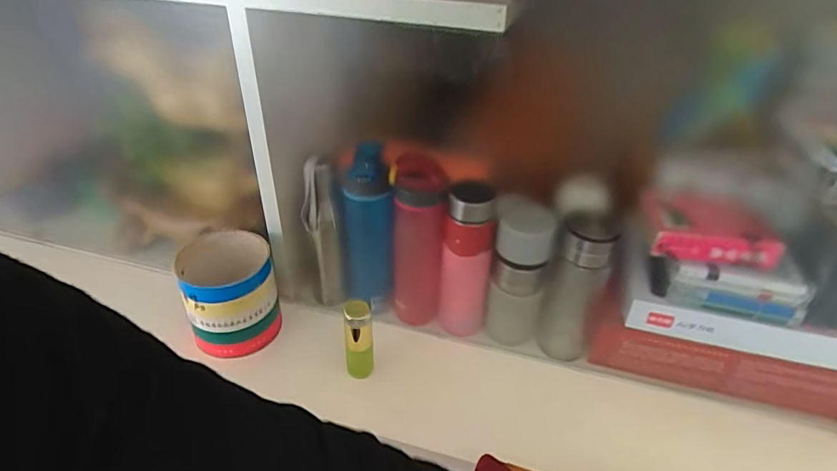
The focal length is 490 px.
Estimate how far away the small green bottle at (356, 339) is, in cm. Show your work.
Edge pixels: (356, 299), (361, 379)
Real size ≈ 9.7 cm
Size in the image = √((361 - 356)² + (379 - 299)²) = 80 px
Depth = focal length · real size / size in the image = 490 · 9.7 / 80 = 59.4 cm
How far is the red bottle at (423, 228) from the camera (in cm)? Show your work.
Edge pixels: (418, 152), (423, 324)
Real size ≈ 22.7 cm
Size in the image = √((423 - 418)² + (324 - 152)²) = 172 px
Depth = focal length · real size / size in the image = 490 · 22.7 / 172 = 64.7 cm
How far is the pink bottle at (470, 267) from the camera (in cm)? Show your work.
Edge pixels: (475, 181), (457, 336)
Real size ≈ 20.7 cm
Size in the image = √((475 - 457)² + (336 - 181)²) = 156 px
Depth = focal length · real size / size in the image = 490 · 20.7 / 156 = 65.0 cm
